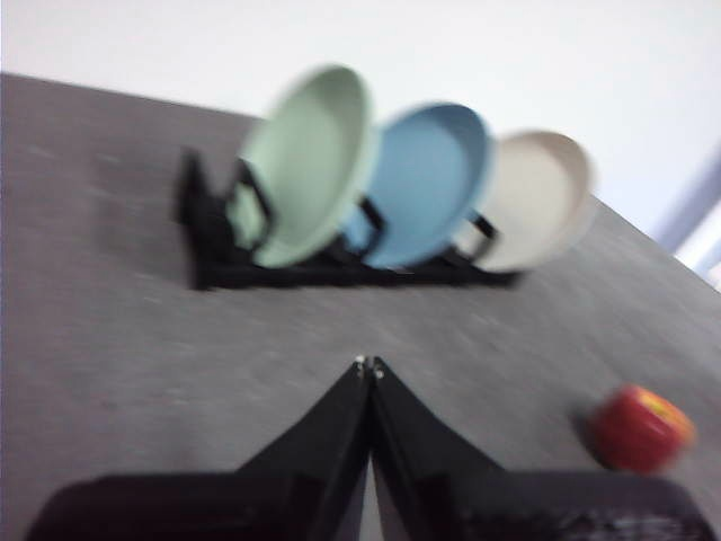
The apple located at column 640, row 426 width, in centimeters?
around 7.5 centimeters

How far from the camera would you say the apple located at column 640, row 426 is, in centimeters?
around 41.7 centimeters

